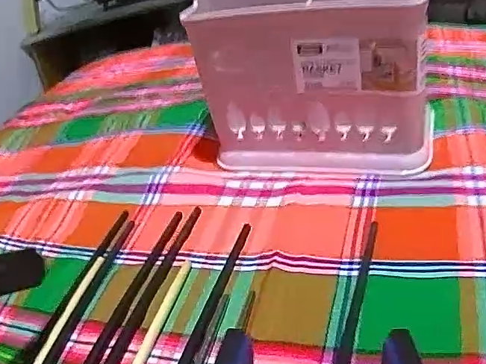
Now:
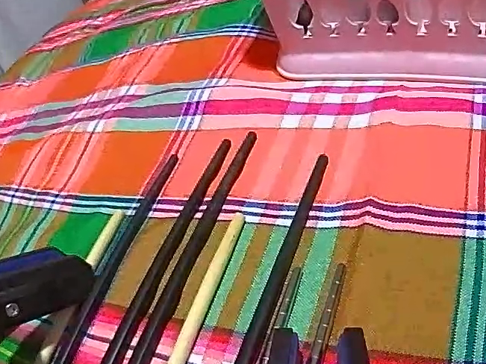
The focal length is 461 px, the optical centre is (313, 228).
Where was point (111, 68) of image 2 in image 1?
[85, 150]
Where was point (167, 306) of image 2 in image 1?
[135, 320]
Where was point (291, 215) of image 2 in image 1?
[223, 262]
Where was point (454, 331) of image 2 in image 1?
[327, 331]
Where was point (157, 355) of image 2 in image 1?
[128, 351]
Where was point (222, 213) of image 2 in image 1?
[175, 262]
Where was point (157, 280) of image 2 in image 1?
[128, 304]
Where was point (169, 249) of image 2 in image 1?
[137, 285]
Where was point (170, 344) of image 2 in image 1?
[138, 344]
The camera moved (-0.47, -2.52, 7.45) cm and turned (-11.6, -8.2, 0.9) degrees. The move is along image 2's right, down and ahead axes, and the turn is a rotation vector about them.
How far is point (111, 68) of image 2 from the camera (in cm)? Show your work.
Match in image 1: (85, 150)
Lens distortion: too large to triangulate
Depth by eye ≈ 28.7 cm
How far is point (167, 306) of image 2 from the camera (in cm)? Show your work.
Match in image 1: (135, 320)
Lens distortion: too large to triangulate
Depth by eye ≈ 15.2 cm
